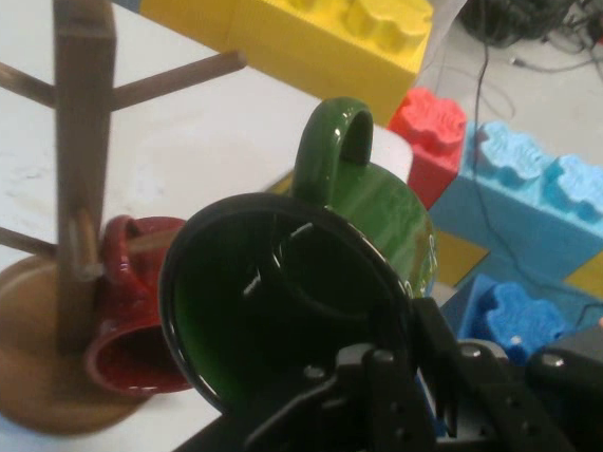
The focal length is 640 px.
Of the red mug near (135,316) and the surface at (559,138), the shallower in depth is the red mug near (135,316).
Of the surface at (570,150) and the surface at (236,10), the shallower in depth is the surface at (236,10).
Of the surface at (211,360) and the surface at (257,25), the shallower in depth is the surface at (211,360).
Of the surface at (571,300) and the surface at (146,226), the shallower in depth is the surface at (146,226).
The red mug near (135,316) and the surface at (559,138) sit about 163.1 centimetres from each other.
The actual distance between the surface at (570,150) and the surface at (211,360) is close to 174.3 centimetres.
